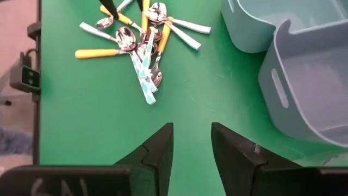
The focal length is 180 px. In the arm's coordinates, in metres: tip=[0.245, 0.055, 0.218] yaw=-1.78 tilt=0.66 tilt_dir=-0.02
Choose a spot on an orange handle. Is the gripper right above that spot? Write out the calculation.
Orange handle: at (95, 53)
Spot straight below the gripper: (199, 144)
Error right in the picture ≈ -0.223 m
Error up in the picture ≈ 0.196 m
Picture right, in the arm's axes = (cos(yaw), sin(yaw)) = (cos(-1.78), sin(-1.78)) = (-0.208, -0.978)
Picture up, in the arm's axes = (-sin(yaw), cos(yaw)) = (0.978, -0.208)
Move = error right * picture right + error up * picture up = -0.223 * (-0.208, -0.978) + 0.196 * (0.978, -0.208) = (0.238, 0.177) m
New position = tip + move = (0.245, 0.055) + (0.238, 0.177) = (0.483, 0.232) m
Length of the move = sqrt(0.238^2 + 0.177^2) = 0.297 m
Lined up (within 0.02 m)? 0.297 >= 0.02, so no
